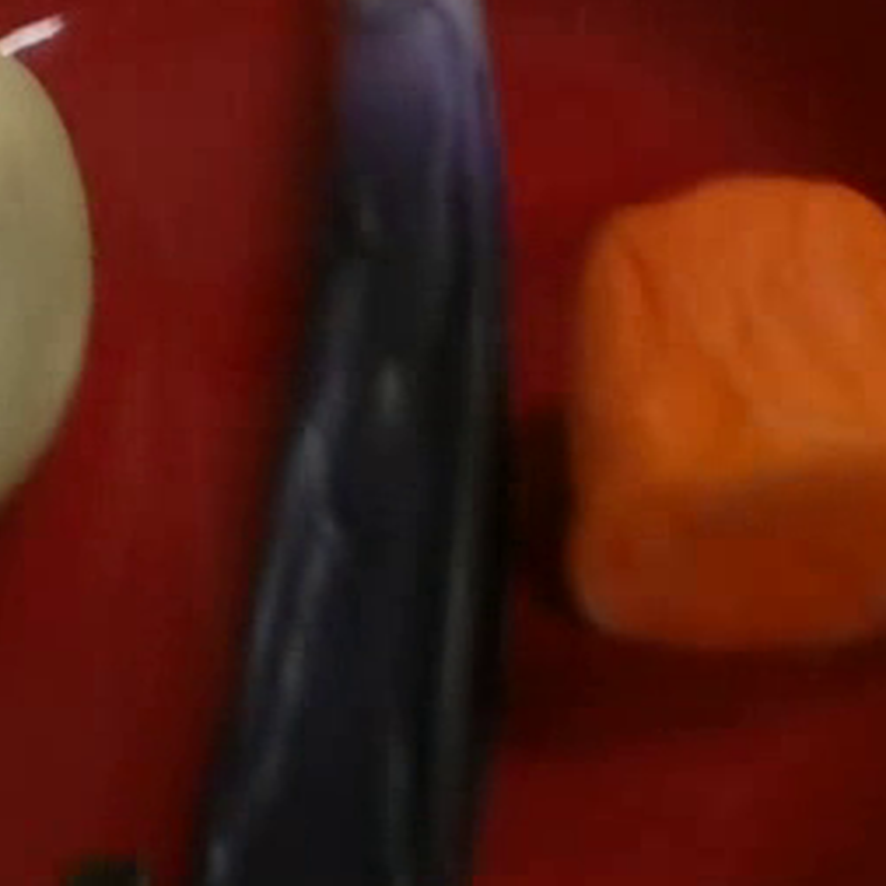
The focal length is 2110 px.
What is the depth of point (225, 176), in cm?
35.7
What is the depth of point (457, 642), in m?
0.29
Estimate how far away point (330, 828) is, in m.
0.28
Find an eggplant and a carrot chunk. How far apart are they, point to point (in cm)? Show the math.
Eggplant: pixel (355, 747), depth ~ 28.4 cm
Carrot chunk: pixel (782, 443), depth ~ 26.3 cm
Offset in the image plane ~ 6.6 cm
Depth offset = 28.4 - 26.3 = 2.1 cm
Straight-line distance = sqrt(offset in the image plane**2 + depth offset**2) = sqrt(6.6**2 + 2.1**2) = 6.9 cm
